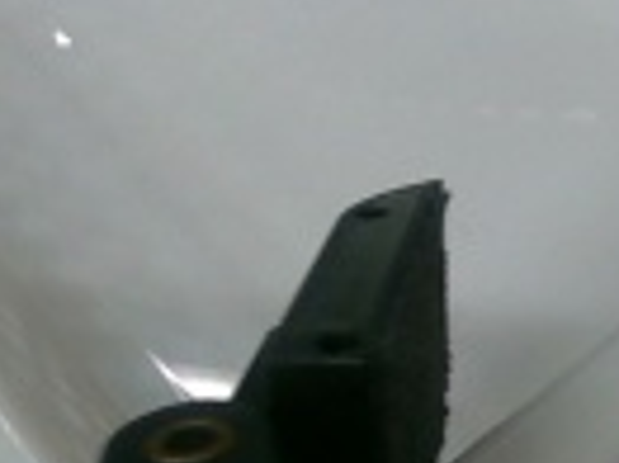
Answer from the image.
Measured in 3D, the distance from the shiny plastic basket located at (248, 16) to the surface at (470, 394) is 10.9 cm.
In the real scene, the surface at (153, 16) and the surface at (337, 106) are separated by 5.2 cm, point to point.
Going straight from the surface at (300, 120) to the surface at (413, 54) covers 3.0 cm.
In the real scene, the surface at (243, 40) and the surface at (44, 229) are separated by 6.0 cm, point to point.
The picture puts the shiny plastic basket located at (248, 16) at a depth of 24.6 cm.
